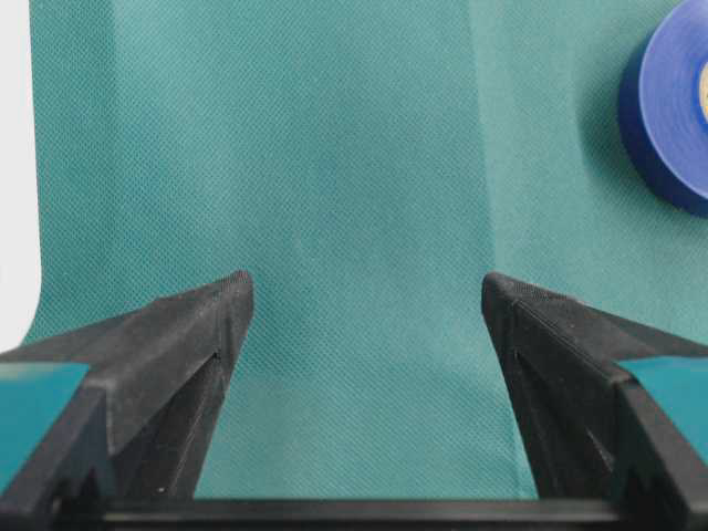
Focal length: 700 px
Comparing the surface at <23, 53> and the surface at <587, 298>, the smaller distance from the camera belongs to the surface at <23, 53>.
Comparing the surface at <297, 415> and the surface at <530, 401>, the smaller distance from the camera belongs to the surface at <530, 401>.
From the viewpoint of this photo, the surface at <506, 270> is 23.1 centimetres away.
